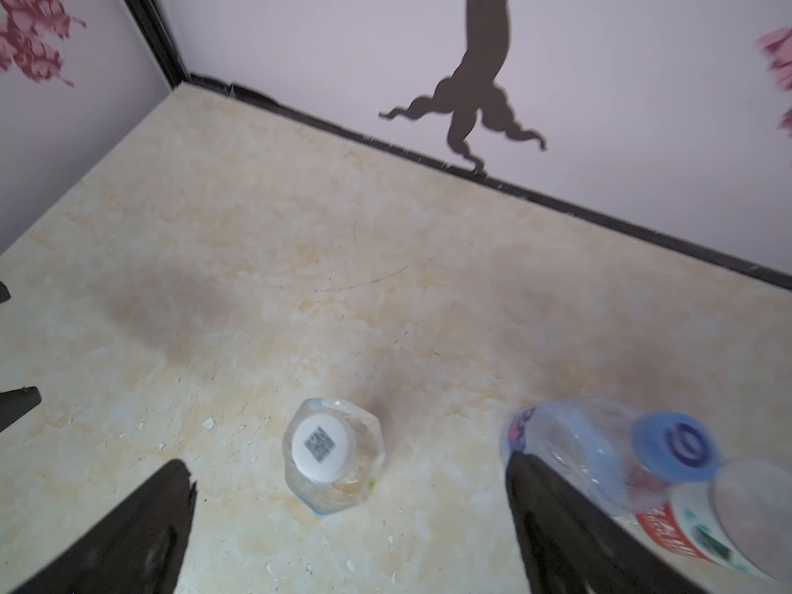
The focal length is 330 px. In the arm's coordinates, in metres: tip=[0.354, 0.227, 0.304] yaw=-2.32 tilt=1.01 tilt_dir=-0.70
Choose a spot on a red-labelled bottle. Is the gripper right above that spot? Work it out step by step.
Red-labelled bottle: pixel (664, 529)
Spot straight below the gripper: (372, 494)
Gap right in the picture ≈ 0.226 m
Gap up in the picture ≈ -0.022 m
Picture right, in the arm's axes = (cos(yaw), sin(yaw)) = (cos(-2.32), sin(-2.32)) = (-0.681, -0.732)
Picture up, in the arm's axes = (-sin(yaw), cos(yaw)) = (0.732, -0.681)
Move = gap right × picture right + gap up × picture up = 0.226 × (-0.681, -0.732) + (-0.022) × (0.732, -0.681) = (-0.170, -0.150) m
Goal = tip + move = (0.354, 0.227) + (-0.170, -0.150) = (0.184, 0.077) m
Length of the move = √((-0.170)² + (-0.150)²) = 0.227 m
Lined up (within 0.02 m)? 0.227 ≥ 0.02, so no
